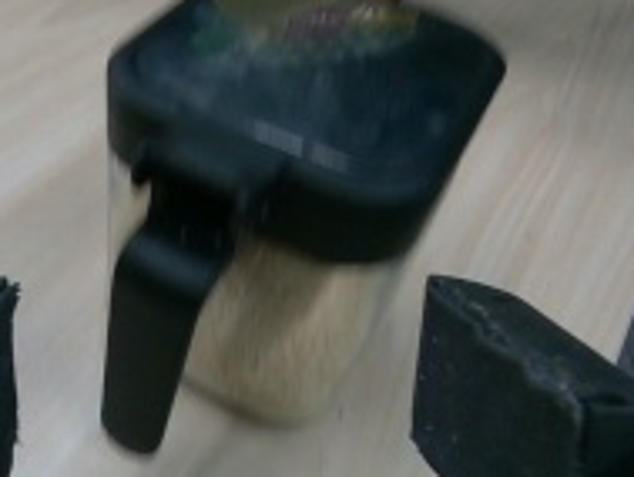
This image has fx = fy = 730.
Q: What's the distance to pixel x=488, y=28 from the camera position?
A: 385 millimeters or so.
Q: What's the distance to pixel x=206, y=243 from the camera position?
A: 137 millimeters or so.
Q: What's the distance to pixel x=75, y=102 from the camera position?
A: 278 millimeters or so.
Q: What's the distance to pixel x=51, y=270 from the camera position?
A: 218 millimeters or so.
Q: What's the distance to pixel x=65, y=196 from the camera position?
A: 242 millimeters or so.
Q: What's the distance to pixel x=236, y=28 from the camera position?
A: 171 millimeters or so.
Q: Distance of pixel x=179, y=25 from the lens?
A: 169 millimeters, roughly.
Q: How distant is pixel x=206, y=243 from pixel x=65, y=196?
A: Looks like 125 millimeters.
